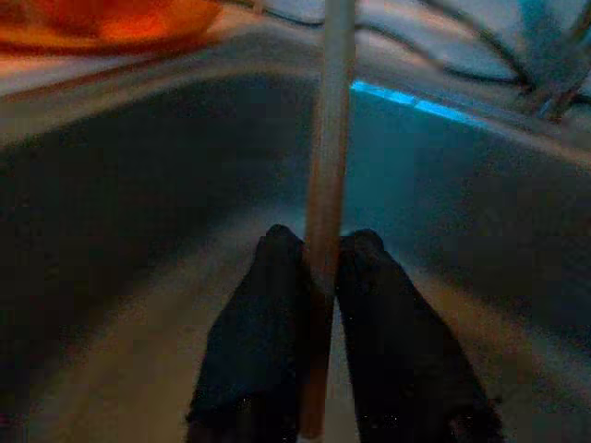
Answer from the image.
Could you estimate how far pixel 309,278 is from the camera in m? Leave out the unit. 0.084
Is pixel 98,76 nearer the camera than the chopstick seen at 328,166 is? No
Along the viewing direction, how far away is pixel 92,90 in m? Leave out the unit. 0.223
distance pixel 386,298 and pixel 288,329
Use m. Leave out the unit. 0.020
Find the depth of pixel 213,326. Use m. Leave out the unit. 0.068
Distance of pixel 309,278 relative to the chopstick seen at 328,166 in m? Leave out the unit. 0.025
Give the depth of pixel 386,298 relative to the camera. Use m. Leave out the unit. 0.069
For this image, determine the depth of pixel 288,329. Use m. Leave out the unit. 0.062
